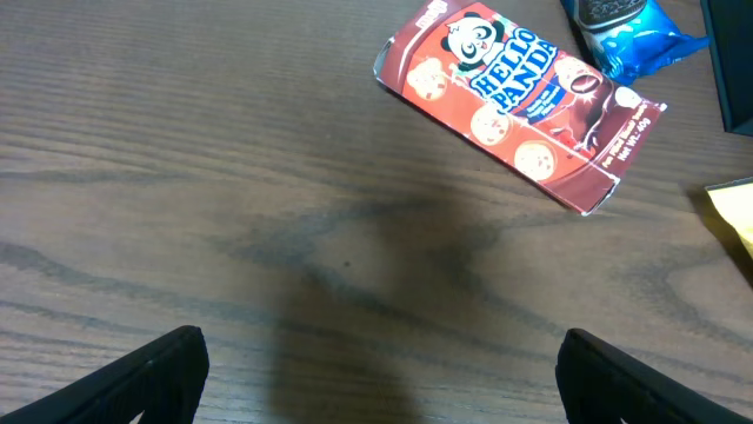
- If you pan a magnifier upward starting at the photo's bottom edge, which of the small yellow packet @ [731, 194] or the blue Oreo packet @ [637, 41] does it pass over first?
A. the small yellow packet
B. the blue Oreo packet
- A
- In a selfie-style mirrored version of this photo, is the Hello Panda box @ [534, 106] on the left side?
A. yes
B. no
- A
